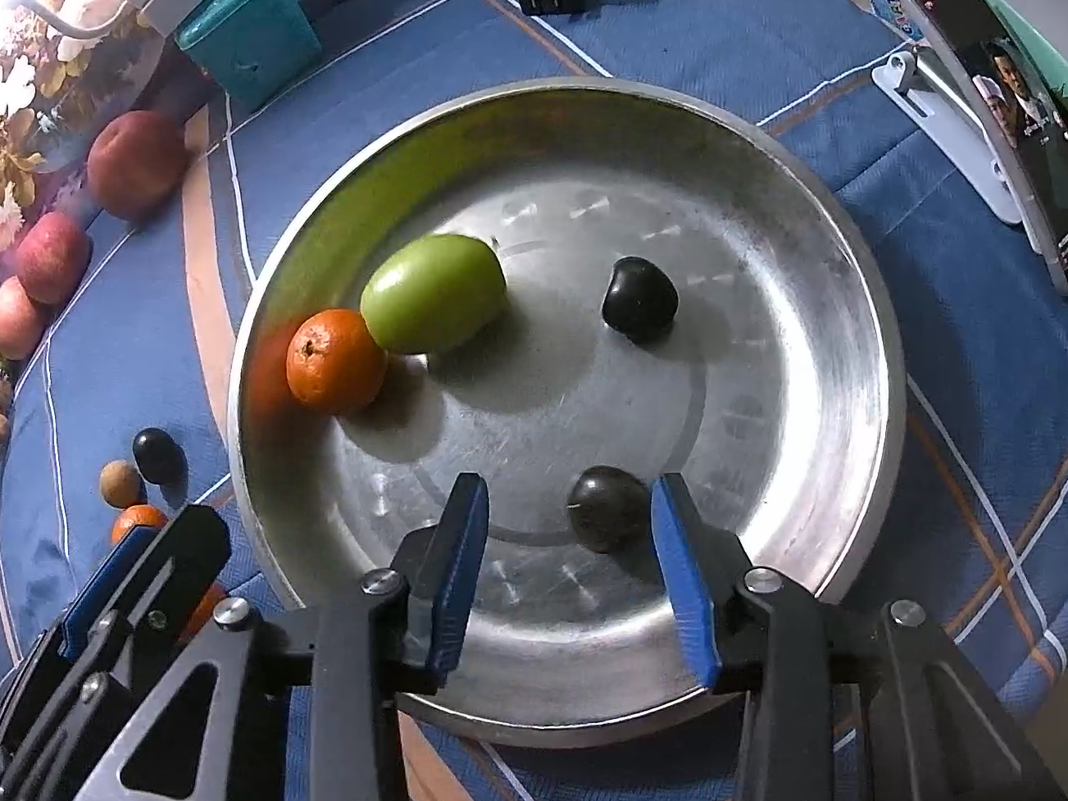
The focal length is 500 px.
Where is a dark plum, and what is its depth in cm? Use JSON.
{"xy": [640, 300], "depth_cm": 16.1}
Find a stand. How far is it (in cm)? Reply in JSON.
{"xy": [940, 131], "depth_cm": 18.4}
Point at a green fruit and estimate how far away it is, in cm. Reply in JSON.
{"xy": [434, 293], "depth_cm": 15.7}
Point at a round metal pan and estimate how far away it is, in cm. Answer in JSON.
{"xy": [880, 304], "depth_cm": 13.3}
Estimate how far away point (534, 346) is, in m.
0.183
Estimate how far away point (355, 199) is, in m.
0.187
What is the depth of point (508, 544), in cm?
16.2
